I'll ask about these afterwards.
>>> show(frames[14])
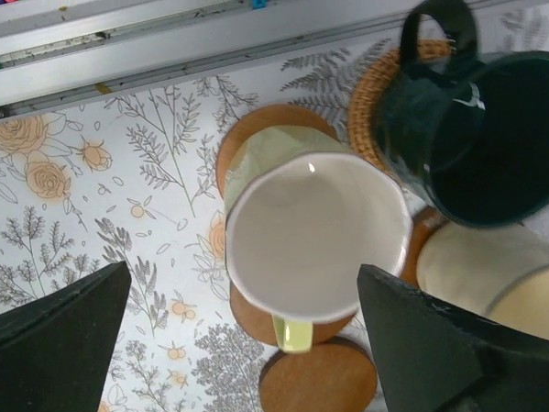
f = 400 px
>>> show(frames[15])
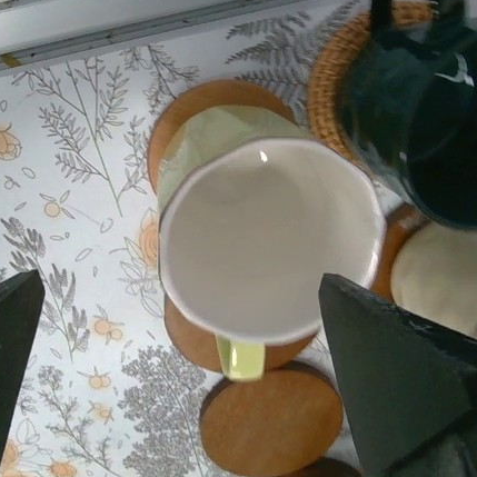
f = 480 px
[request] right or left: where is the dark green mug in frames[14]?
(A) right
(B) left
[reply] (A)
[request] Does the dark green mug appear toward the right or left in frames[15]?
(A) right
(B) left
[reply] (A)
